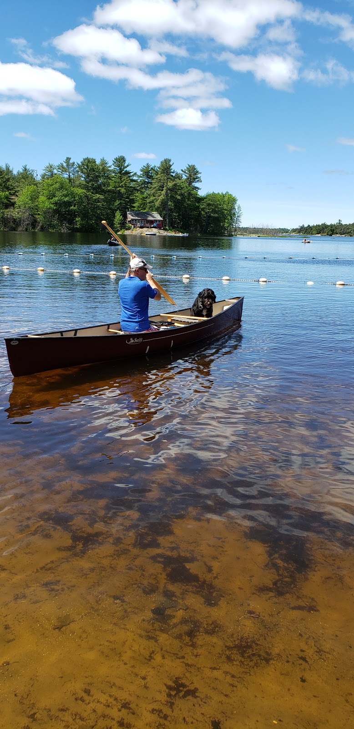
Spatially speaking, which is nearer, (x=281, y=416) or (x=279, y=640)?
(x=279, y=640)

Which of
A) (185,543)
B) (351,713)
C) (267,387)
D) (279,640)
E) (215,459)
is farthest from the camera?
(267,387)

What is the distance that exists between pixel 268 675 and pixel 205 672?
0.43 metres

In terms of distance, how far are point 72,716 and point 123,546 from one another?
1.53 m

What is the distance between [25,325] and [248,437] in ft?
32.8

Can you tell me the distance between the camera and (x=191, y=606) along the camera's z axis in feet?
11.0

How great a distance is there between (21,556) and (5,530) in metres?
0.44

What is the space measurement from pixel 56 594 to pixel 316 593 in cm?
217

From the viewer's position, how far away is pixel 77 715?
258 cm

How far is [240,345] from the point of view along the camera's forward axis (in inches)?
529

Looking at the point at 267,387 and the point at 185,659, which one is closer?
the point at 185,659

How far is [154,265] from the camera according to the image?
38688 millimetres

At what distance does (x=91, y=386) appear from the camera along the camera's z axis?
8.86 meters

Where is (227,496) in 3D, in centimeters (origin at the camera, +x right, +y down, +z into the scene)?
(59, 154, 491)

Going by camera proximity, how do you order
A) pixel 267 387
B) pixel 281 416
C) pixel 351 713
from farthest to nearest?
pixel 267 387, pixel 281 416, pixel 351 713

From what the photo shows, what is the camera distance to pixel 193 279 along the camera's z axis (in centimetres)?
3086

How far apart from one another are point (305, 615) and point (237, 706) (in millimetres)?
948

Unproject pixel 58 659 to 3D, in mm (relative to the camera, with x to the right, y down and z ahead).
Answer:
(-822, 2035, 2912)

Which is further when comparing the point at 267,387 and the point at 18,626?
the point at 267,387

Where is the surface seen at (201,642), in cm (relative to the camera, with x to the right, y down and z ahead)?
(18, 202, 307)

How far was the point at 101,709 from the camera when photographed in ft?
8.59

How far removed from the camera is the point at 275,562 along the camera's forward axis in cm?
389

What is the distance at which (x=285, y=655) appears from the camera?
9.88 feet
